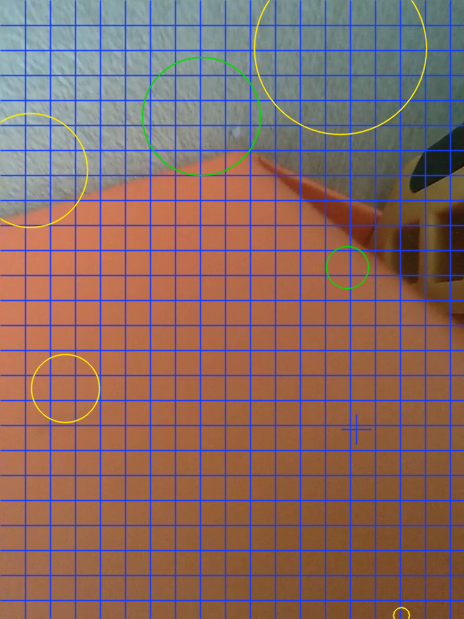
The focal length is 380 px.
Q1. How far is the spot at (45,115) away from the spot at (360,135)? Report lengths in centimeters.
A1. 4.9 cm

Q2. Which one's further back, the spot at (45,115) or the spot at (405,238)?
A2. the spot at (405,238)

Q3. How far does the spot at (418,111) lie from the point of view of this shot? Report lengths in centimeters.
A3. 6.5 cm

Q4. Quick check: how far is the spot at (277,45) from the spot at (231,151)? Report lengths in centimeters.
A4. 1.5 cm

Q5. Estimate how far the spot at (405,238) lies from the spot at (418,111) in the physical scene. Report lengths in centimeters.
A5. 2.2 cm

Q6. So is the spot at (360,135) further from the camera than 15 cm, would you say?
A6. no

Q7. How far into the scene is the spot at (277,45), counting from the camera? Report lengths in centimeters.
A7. 5.3 cm

